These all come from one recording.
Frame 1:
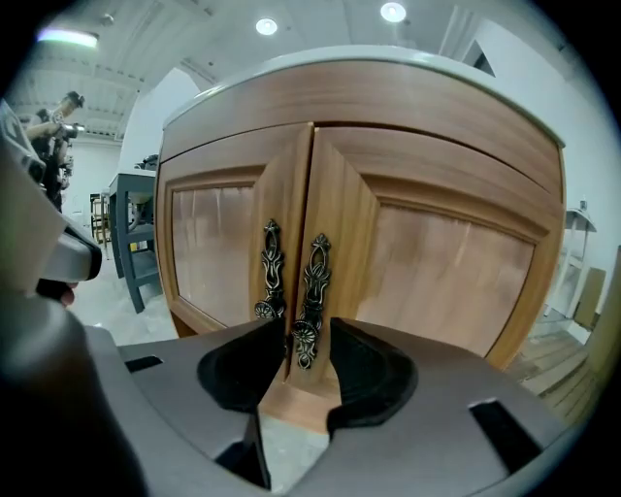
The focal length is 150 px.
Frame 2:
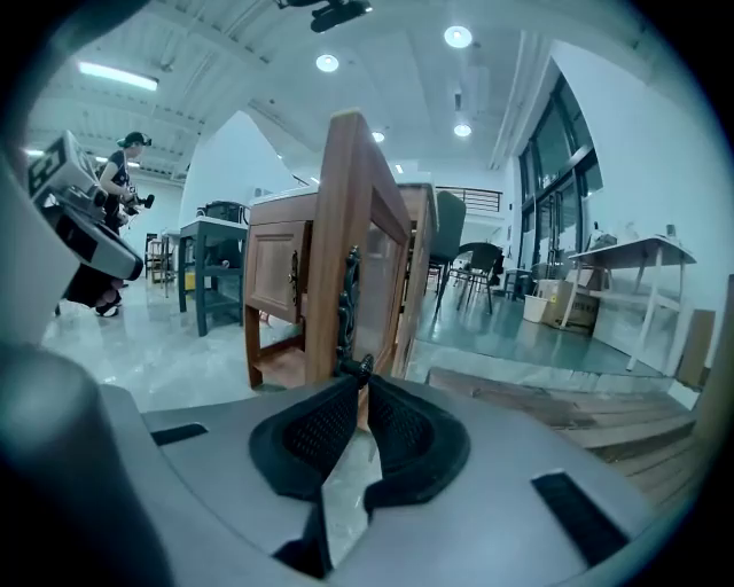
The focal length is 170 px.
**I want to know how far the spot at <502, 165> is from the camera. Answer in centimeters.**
It's roughly 421.5 cm from the lens.

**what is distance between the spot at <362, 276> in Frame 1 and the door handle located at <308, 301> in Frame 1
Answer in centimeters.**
4.7 cm or so.

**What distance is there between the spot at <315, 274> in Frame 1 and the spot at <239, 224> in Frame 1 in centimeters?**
They're about 9.0 cm apart.

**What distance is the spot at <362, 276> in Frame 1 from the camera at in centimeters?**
I'd estimate 10.4 cm.

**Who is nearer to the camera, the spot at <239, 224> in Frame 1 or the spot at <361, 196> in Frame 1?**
The spot at <361, 196> in Frame 1 sits closer.

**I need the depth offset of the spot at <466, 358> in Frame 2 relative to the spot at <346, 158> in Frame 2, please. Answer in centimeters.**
by 60.9 cm

